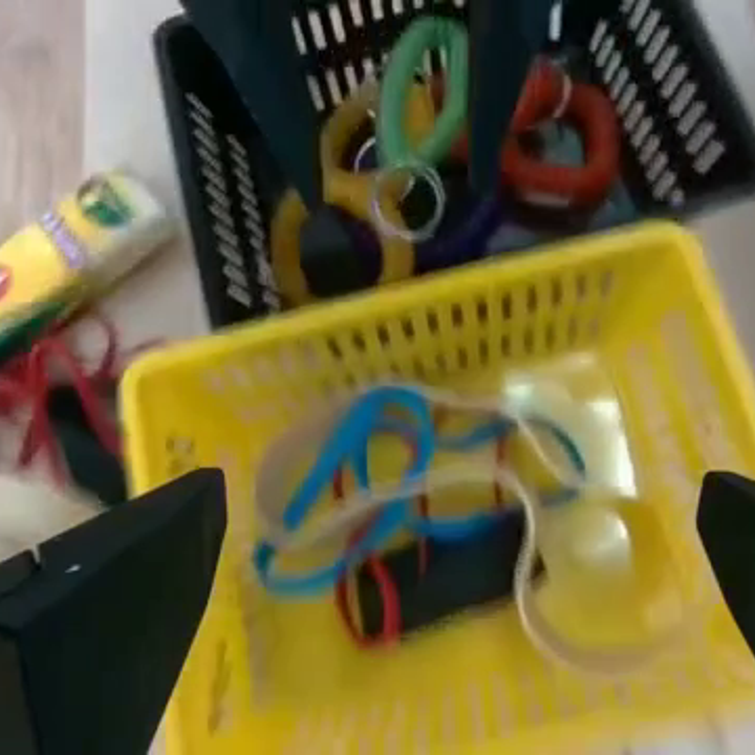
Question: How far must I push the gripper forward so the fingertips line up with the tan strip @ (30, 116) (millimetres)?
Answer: Estimated 199 mm.

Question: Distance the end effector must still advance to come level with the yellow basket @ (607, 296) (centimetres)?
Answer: The yellow basket @ (607, 296): 9.3 cm.

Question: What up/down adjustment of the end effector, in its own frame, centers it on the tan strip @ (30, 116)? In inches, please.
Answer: Move the gripper 2.3 in up.

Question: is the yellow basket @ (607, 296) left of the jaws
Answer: No.

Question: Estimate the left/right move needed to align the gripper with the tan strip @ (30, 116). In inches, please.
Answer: Roughly 6.4 in to the left.

